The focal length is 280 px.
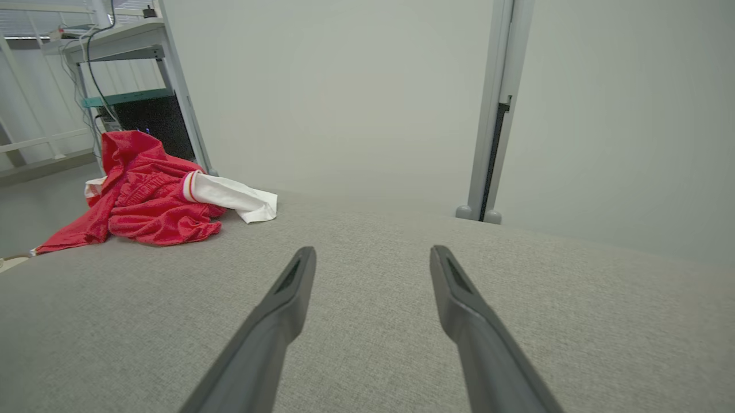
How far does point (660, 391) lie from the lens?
7.08 inches

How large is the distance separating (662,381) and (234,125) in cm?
114.0

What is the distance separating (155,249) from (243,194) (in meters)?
0.130

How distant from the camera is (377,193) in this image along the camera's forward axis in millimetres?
855

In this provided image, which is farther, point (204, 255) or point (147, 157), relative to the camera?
point (147, 157)

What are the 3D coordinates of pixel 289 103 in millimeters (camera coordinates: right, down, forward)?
(-229, -379, 842)

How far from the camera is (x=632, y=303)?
0.831 feet

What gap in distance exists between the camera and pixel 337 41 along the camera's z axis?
0.698 metres

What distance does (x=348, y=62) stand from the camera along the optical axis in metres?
0.711

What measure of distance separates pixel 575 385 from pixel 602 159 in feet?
1.905

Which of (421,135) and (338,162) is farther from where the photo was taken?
(338,162)

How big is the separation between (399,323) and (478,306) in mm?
169

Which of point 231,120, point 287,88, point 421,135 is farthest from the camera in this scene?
point 231,120

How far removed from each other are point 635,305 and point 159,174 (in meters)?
0.594

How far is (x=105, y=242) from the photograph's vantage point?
39.8 centimetres

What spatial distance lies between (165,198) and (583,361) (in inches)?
19.49

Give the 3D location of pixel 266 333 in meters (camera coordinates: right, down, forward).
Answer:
(-0.025, 0.025, 0.070)

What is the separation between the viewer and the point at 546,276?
0.289 m

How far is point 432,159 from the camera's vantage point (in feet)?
2.418

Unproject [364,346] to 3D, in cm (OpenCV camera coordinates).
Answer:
(-0.2, 8.9, 22.0)

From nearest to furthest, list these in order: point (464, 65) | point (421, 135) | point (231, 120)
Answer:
point (464, 65) → point (421, 135) → point (231, 120)

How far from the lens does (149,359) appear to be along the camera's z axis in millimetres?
222
